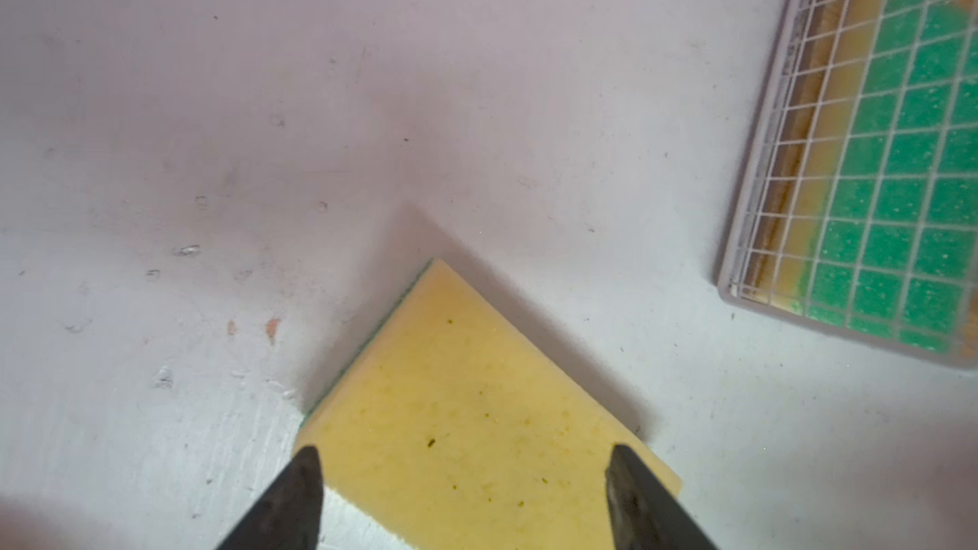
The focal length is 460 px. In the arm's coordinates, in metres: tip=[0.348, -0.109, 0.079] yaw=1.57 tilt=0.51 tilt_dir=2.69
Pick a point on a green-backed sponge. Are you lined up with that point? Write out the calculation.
Green-backed sponge: at (464, 451)
Going straight down, the gripper lands at: (428, 389)
Gap right in the image ≈ 0.012 m
Gap up in the image ≈ -0.020 m
Image right, in the arm's axes = (cos(yaw), sin(yaw)) = (cos(1.57), sin(1.57)) = (0.001, 1.000)
Image up, in the arm's axes = (-sin(yaw), cos(yaw)) = (-1.000, 0.001)
Move = gap right * image right + gap up * image up = 0.012 * (0.001, 1.000) + (-0.020) * (-1.000, 0.001) = (0.020, 0.012) m
Target = tip + move = (0.348, -0.109) + (0.020, 0.012) = (0.368, -0.097) m
Distance to move = sqrt(0.020^2 + 0.012^2) = 0.023 m
Lined up (within 0.02 m)? 0.023 >= 0.02, so no
